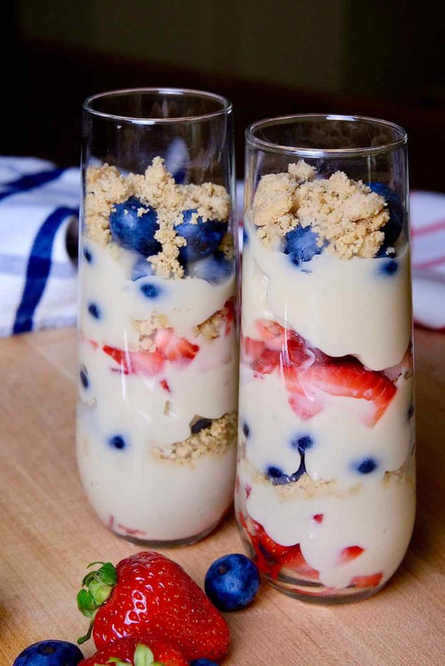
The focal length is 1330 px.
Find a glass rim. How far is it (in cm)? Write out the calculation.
Location: (324, 150)
Edges: (245, 134), (406, 137)
Size in pixels = √((406 − 245)² + (137 − 134)²) = 161 px
Physical size ≈ 4.7 cm
Distance = focal length × physical size / size in pixels = 1330 × 4.7 / 161 = 38.8 cm
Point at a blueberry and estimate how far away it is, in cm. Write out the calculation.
Location: (393, 216)
Edges: (387, 185), (387, 255)
Size in pixels = 255 − 185 = 70 px
Physical size ≈ 2.0 cm
Distance = focal length × physical size / size in pixels = 1330 × 2.0 / 70 = 38.0 cm
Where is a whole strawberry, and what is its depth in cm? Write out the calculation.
Location: (152, 607)
Edges: (83, 583), (229, 633)
Size in pixels = √((229 − 83)² + (633 − 583)²) = 154 px
Physical size ≈ 4.5 cm
Distance = focal length × physical size / size in pixels = 1330 × 4.5 / 154 = 38.9 cm
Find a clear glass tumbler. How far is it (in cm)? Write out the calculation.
Location: (326, 355)
Edges: (322, 115), (326, 601)
Size in pixels = √((326 − 322)² + (601 − 115)²) = 486 px
Physical size ≈ 14.4 cm
Distance = focal length × physical size / size in pixels = 1330 × 14.4 / 486 = 39.4 cm
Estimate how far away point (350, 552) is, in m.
0.406
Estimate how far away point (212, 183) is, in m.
0.417
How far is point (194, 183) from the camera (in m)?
0.415
